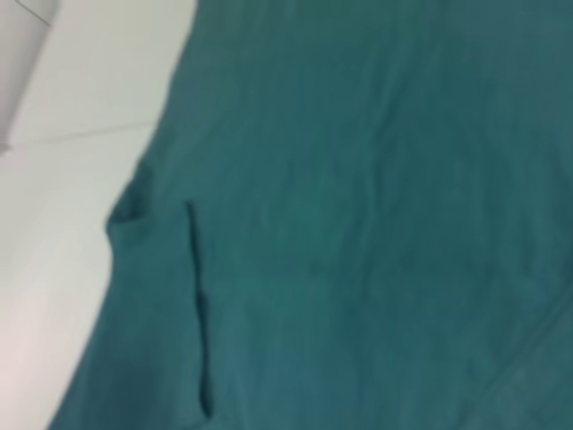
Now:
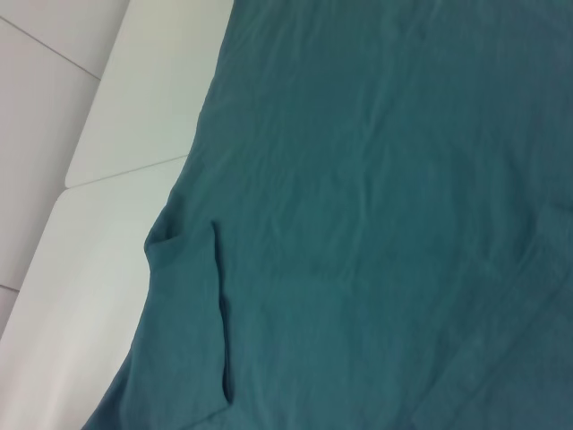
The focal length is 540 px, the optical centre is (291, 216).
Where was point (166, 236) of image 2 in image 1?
[131, 215]
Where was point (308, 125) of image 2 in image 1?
[303, 100]
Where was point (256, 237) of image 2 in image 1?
[240, 226]
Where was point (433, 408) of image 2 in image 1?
out of view
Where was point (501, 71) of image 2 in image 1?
[544, 57]
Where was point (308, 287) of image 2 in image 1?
[304, 290]
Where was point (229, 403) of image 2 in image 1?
[207, 418]
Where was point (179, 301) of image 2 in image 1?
[146, 293]
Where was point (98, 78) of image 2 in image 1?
[47, 23]
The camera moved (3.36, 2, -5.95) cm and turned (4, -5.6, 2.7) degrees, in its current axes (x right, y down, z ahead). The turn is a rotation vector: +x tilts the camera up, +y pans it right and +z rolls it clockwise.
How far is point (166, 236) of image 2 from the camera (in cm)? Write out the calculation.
In image 1: (131, 215)
Lens distortion: small
Without the rotation = (131, 215) rotated by (-4, 5.6, -2.7) degrees = (188, 259)
Disparity in y = 259 - 236 = 23 px
Pixels from centre = 259 - 216 = 43 px
Depth = (focal length * move down - pixels from centre * move ahead) / disparity = (540 * 2 - 43 * (-5.95)) / 23 = (1080 - (-255.85)) / 23 = 1335.85 / 23 = 58.1 cm
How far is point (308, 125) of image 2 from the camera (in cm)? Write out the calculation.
In image 1: (303, 100)
Lens distortion: small
Without the rotation = (303, 100) rotated by (-4, 5.6, -2.7) degrees = (351, 137)
Disparity in x = 351 - 308 = 43 px
Pixels from centre = 351 - 291 = 60 px
Depth = (focal length * move right - pixels from centre * move ahead) / disparity = (540 * 3.36 - 60 * (-5.95)) / 43 = (1814.4 - (-357)) / 43 = 2171.4 / 43 = 50.5 cm
